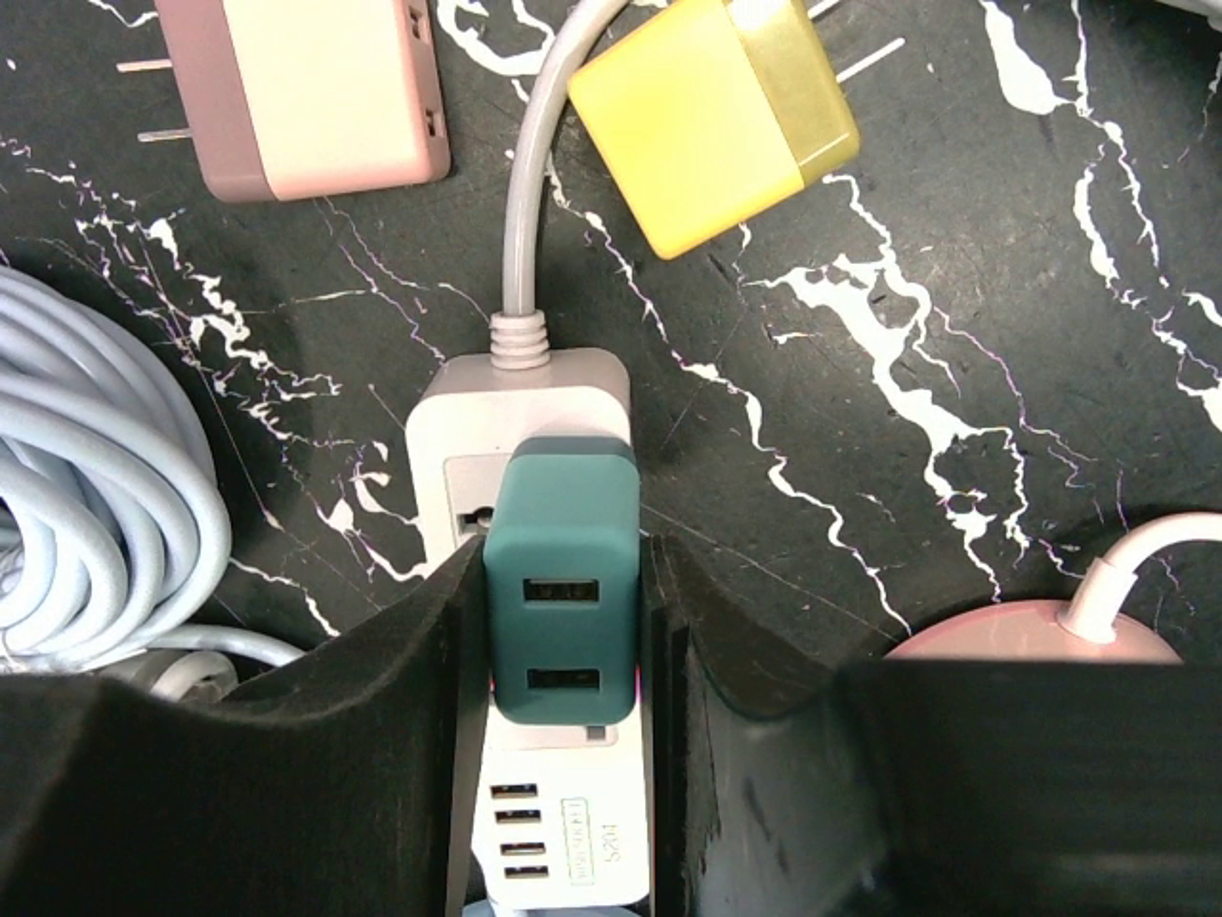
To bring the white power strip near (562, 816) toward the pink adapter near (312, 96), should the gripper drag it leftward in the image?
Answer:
yes
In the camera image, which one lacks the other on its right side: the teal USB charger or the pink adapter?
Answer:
the teal USB charger
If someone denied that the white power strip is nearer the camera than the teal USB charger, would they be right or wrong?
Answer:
right
